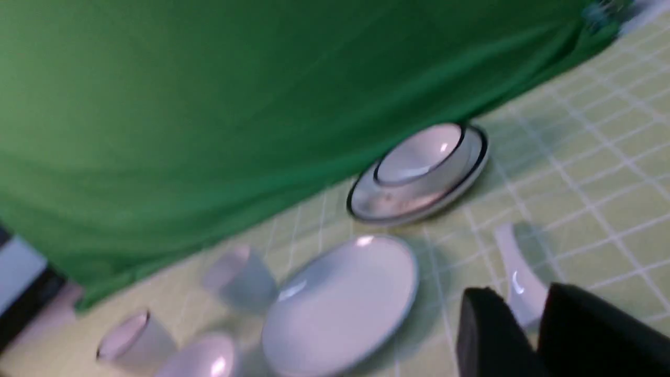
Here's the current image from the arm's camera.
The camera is 0.282 m above the work surface.
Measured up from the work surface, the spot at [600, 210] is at 0.000 m.
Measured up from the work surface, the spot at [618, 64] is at 0.000 m.
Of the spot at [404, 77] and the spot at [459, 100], the spot at [459, 100] is lower.
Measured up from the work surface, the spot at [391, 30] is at 0.161 m.
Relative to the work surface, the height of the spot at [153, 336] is 0.064 m.
